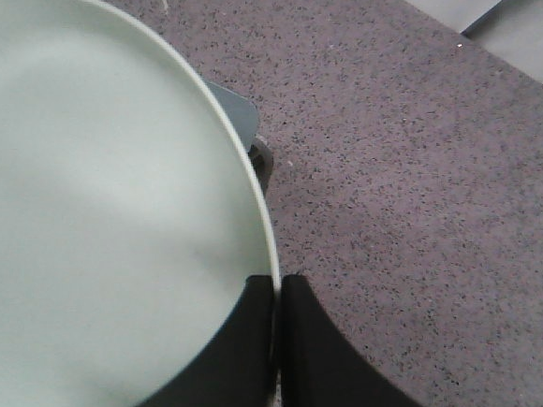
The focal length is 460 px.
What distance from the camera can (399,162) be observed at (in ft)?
1.061

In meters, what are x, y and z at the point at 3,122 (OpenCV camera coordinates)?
(-0.096, -0.029, 0.168)

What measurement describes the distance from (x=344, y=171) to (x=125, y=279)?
0.183 metres

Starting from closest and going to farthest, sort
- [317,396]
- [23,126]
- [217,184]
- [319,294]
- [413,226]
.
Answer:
[317,396] < [217,184] < [23,126] < [319,294] < [413,226]

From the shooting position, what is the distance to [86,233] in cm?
16.7

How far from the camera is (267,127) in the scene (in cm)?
30.9

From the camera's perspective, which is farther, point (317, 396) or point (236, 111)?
point (236, 111)

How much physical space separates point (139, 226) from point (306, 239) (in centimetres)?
14.6

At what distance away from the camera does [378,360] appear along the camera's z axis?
0.283m

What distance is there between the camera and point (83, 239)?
0.168 metres

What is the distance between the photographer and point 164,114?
0.492 ft

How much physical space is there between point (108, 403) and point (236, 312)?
0.094m

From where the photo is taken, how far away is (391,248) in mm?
313

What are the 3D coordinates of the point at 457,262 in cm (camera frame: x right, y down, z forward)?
(13.2, 4.2, 33.1)

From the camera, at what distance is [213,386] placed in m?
0.070

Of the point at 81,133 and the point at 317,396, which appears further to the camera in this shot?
the point at 81,133

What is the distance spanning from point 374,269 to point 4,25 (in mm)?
241

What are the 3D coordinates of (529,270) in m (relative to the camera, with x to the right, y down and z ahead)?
(0.191, 0.050, 0.345)

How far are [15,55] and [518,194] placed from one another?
34.3 centimetres

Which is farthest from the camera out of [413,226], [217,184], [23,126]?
[413,226]

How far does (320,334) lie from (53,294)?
121mm

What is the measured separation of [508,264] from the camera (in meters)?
0.344

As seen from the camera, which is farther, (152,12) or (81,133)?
(152,12)
